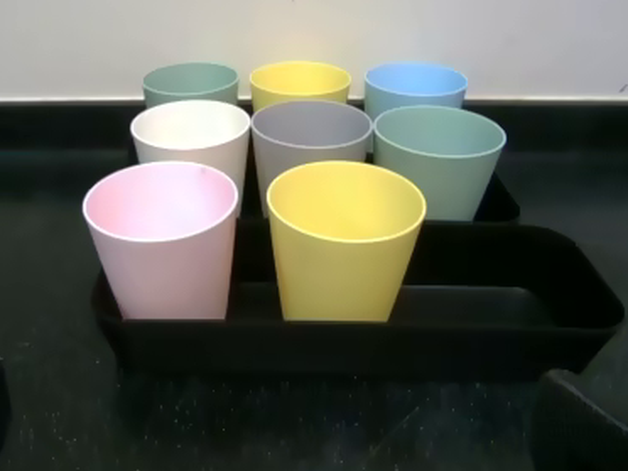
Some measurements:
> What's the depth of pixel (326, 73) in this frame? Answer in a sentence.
Its depth is about 48.7 centimeters.
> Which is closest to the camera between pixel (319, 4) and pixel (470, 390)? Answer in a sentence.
The closer one is pixel (470, 390).
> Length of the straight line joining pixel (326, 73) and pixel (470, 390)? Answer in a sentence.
They're about 30.3 centimeters apart.
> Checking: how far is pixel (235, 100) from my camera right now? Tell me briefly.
44.6 centimeters, roughly.
